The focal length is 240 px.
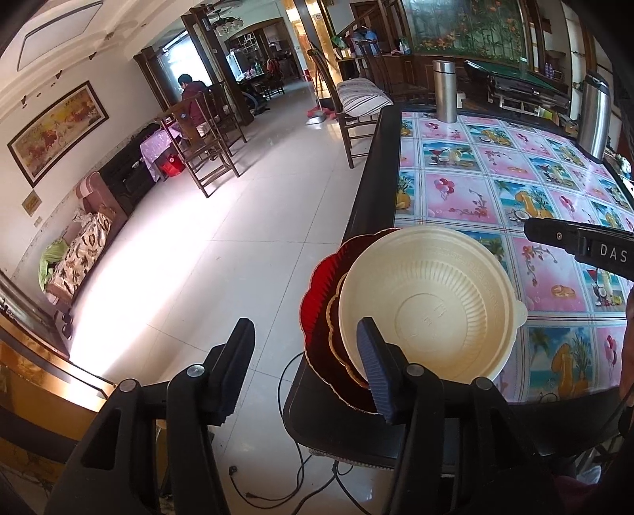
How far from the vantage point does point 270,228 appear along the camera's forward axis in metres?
1.68

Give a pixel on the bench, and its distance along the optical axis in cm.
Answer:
[495,190], 33.3 cm

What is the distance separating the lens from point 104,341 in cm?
147.5

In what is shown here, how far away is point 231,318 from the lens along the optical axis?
128.3 cm

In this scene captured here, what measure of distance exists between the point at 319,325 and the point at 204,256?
1.65 metres

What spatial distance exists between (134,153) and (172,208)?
1.92 meters

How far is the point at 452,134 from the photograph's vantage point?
0.48 meters

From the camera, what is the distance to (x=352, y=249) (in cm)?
27.3

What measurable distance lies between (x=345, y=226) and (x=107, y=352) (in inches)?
82.04

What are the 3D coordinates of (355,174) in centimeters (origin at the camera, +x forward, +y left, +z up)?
(181.5, -39.7, 66.9)

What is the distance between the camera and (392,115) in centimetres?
62.6

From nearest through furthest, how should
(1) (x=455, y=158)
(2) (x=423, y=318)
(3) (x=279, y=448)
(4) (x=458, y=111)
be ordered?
(2) (x=423, y=318), (1) (x=455, y=158), (4) (x=458, y=111), (3) (x=279, y=448)

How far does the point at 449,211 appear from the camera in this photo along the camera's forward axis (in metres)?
0.34

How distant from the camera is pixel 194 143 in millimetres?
1980

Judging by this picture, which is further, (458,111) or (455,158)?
(458,111)

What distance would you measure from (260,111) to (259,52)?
7.661 ft

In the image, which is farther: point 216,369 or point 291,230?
point 291,230

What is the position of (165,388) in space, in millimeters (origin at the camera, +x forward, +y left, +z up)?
(67, 49, -45)
